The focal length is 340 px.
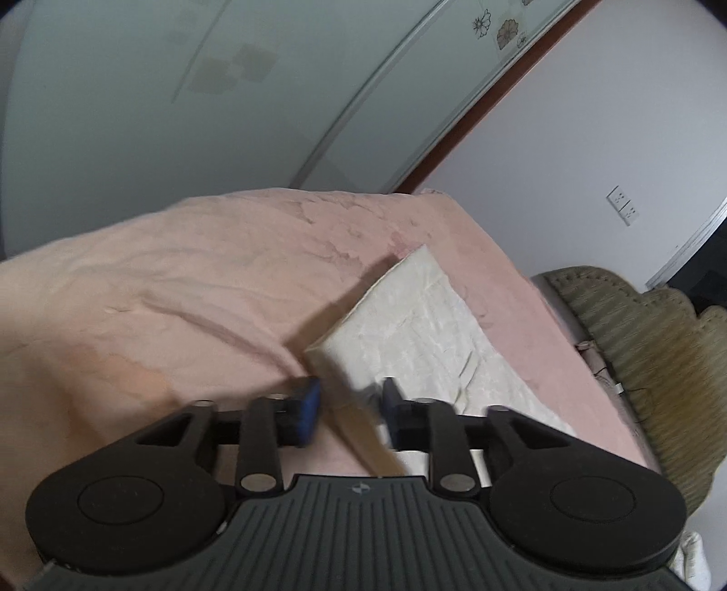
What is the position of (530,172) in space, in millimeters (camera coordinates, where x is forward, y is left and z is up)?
(1327, -783, 605)

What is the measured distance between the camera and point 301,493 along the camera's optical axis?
0.196ft

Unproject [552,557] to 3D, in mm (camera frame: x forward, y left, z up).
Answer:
(38, -33, -43)

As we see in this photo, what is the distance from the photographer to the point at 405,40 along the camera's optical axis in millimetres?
599

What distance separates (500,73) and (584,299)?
3.598ft

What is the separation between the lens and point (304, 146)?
2.449 ft

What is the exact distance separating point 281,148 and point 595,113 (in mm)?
1392

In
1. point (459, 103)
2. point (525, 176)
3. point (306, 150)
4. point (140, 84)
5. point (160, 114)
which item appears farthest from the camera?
point (525, 176)

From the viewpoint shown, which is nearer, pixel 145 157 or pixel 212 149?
pixel 145 157

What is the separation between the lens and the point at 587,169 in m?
1.19

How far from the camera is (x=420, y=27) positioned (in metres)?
0.57

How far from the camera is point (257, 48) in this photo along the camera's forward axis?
0.40 meters

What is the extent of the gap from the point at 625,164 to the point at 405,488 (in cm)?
172.3

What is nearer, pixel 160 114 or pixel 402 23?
pixel 160 114

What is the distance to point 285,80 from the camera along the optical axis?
19.95 inches

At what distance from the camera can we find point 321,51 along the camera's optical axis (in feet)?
1.62

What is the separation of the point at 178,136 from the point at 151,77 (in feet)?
0.45

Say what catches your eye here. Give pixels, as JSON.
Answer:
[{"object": "pink bedspread", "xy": [191, 291]}]
